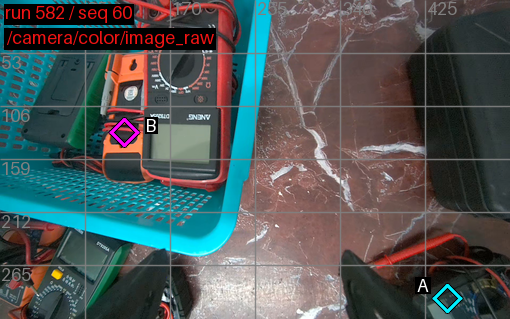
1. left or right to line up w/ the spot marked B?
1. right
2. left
2.
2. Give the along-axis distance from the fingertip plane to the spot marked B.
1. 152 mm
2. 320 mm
1.
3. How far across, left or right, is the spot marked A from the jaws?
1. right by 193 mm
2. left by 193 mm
1.
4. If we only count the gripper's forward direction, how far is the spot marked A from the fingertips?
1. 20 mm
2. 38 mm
2.
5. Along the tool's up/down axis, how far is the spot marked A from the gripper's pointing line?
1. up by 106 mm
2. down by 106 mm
2.
